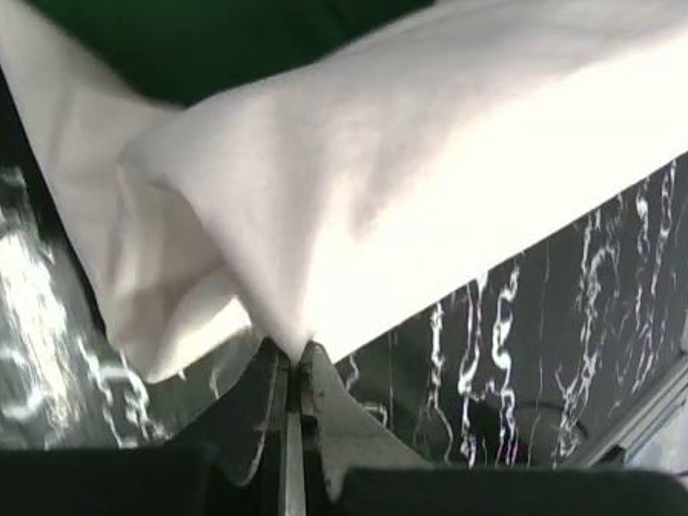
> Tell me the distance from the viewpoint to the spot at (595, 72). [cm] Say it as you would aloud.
Nineteen centimetres.
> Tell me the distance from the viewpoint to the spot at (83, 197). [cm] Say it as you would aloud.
Twenty centimetres.
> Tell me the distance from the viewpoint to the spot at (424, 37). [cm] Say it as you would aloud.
Nineteen centimetres.
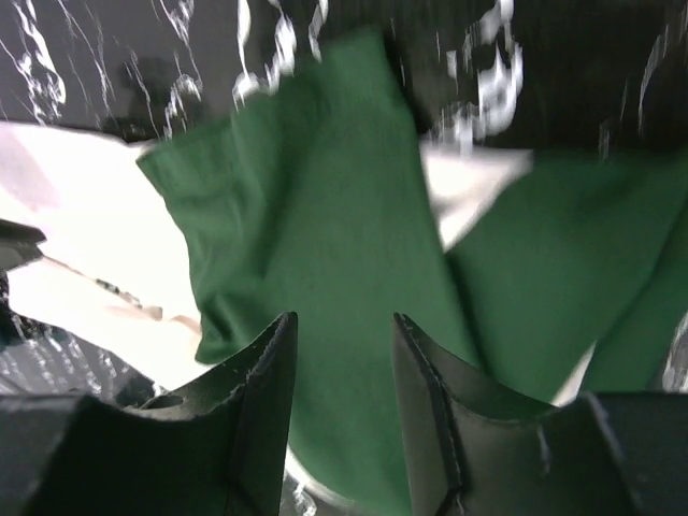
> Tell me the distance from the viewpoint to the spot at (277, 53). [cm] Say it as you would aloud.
Twenty-one centimetres.
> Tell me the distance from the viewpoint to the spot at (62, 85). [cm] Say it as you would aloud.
Thirty-one centimetres.
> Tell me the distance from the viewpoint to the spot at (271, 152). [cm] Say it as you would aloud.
Twenty centimetres.
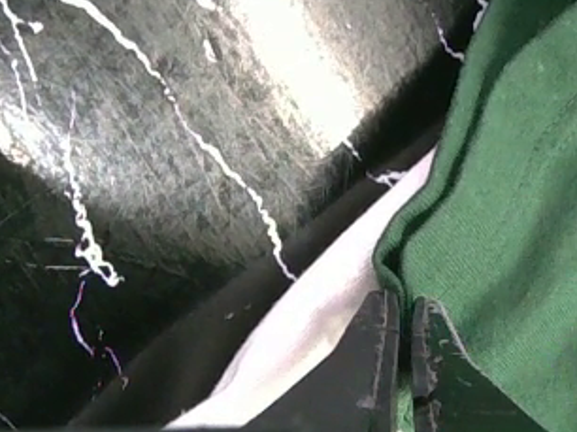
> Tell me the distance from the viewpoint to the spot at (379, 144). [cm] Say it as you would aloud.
Sixteen centimetres.
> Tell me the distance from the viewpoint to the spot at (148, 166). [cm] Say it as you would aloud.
Fourteen centimetres.
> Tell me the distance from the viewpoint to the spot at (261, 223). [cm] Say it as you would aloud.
Fifteen centimetres.
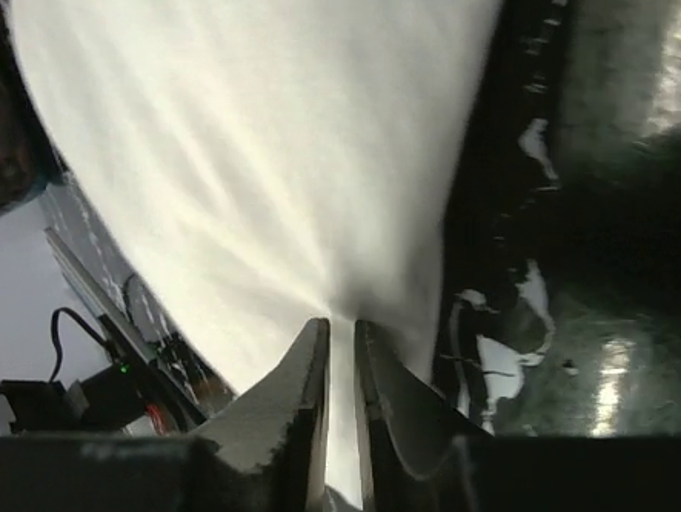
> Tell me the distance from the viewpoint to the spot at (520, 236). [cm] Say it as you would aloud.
Thirteen centimetres.
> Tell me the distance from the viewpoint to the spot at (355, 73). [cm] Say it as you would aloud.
Twelve centimetres.
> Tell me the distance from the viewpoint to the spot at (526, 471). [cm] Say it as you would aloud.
Three centimetres.
